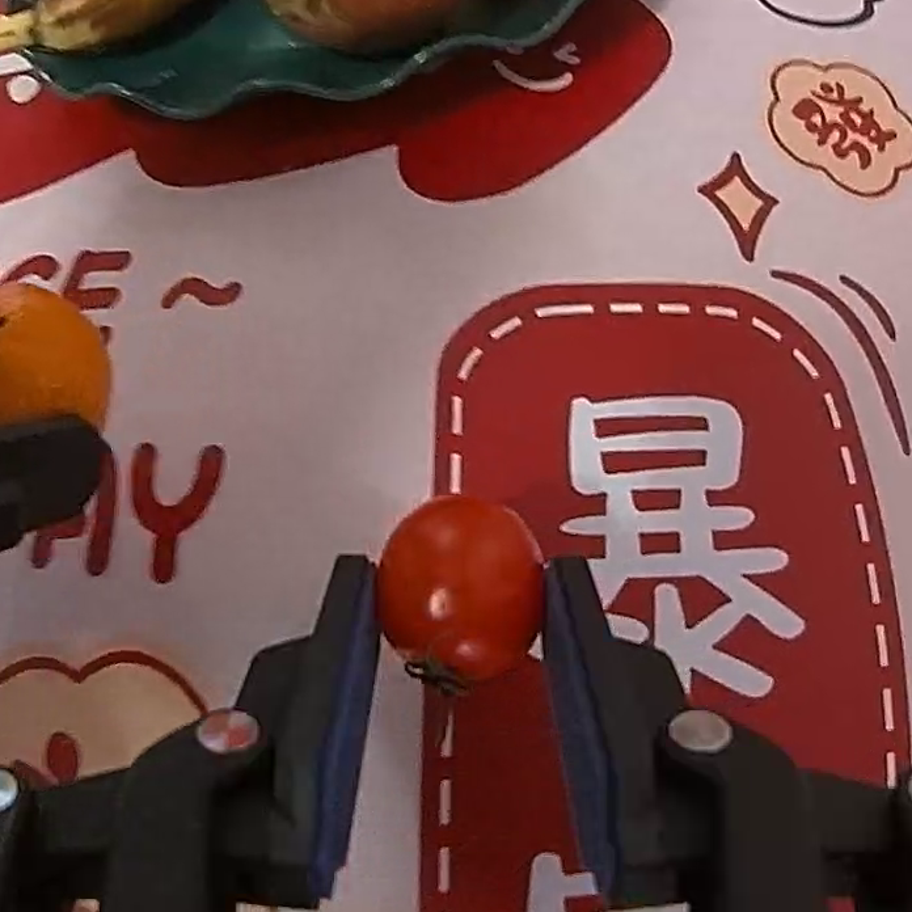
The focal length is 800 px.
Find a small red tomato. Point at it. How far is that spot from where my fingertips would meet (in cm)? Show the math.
Where the fingertips would meet: pixel (465, 590), depth ≈ 12.9 cm
Small red tomato: pixel (459, 586), depth ≈ 10.9 cm
Forward = object depth − fingertip depth = 10.9 − 12.9 = -2.0 cm
Right of the fingertips ≈ -0.1 cm
Down from the fingertips ≈ -0.6 cm
Total distance = √(forward² + right² + down²) = √((-2.0)² + (-0.1)² + (-0.6)²) = 2.1 cm
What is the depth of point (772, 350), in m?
0.173
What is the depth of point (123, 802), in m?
0.065
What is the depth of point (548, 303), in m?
0.183
